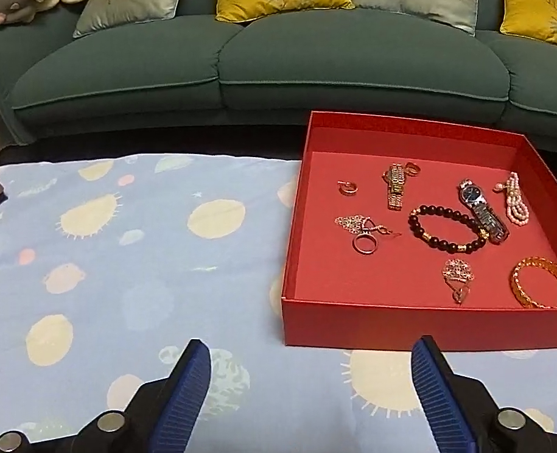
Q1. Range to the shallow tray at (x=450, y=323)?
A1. 19.6 cm, roughly.

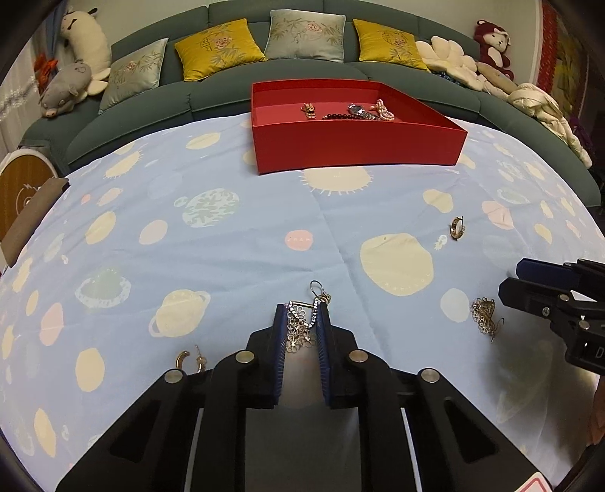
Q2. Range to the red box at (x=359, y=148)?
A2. 20.3 cm, roughly.

